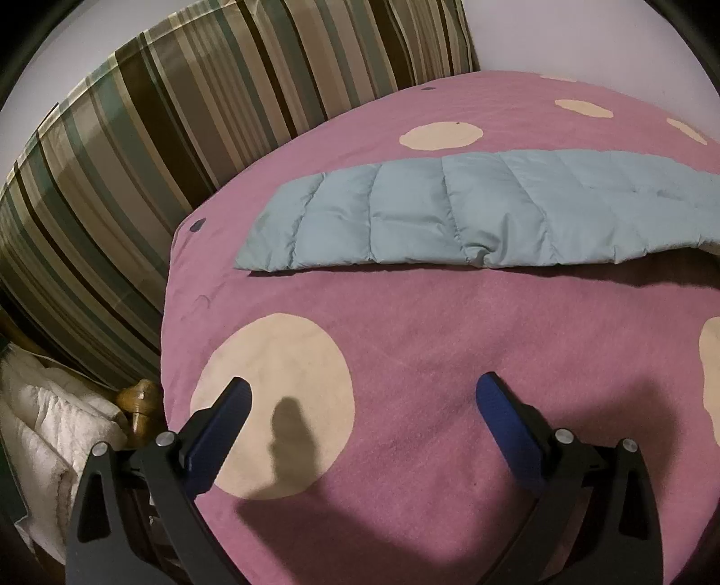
Input: Is it point (327,275) or point (318,200) that's farther from the camera?
[A] point (327,275)
[B] point (318,200)
Output: [B]
Input: Is it point (577,245) or point (268,238) that's farther from the camera?
[A] point (577,245)
[B] point (268,238)
Output: [B]
Input: does point (218,355) sit further than 3.8 in away from the lens
[A] Yes
[B] No
Output: [A]
Input: distance camera point (283,264)
[A] 0.9 in
[B] 1.8 in
[C] 3.5 in
[D] 7.0 in
Output: [D]
Input: Estimate depth: point (207,326).
[A] 7.2 in
[B] 34.1 in
[C] 15.6 in
[D] 74.5 in
Output: [A]
